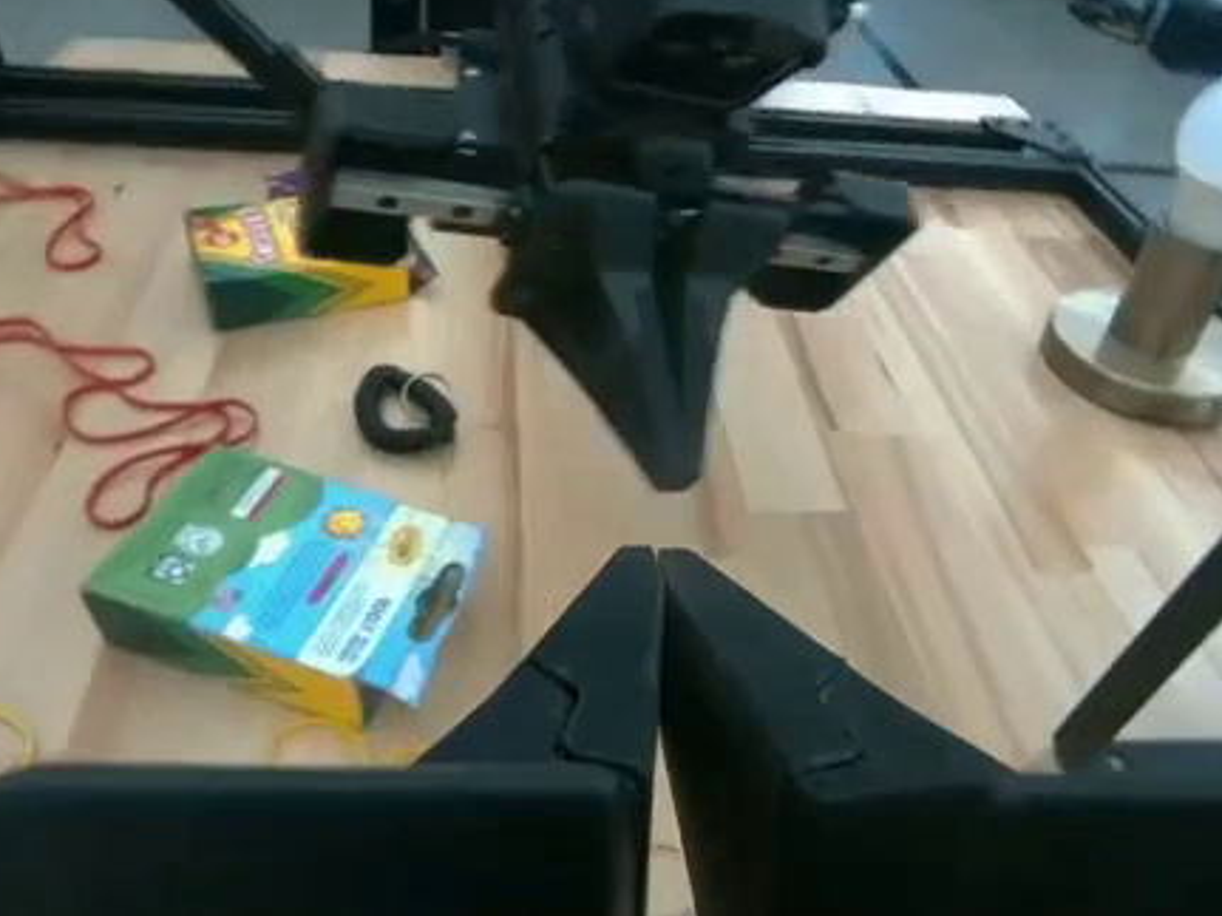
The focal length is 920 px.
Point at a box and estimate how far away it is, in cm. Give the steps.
Position in the image: (287, 585)
Opposite edges: (133, 532), (449, 633)
Span in the image = √((449 − 133)² + (633 − 532)²) = 332 px
Physical span ≈ 11.2 cm
Depth = focal length × physical span ÷ span in the image = 920 × 11.2 ÷ 332 = 31.0 cm
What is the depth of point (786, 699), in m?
0.07
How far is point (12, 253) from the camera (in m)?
0.47
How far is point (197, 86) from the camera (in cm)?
60.1
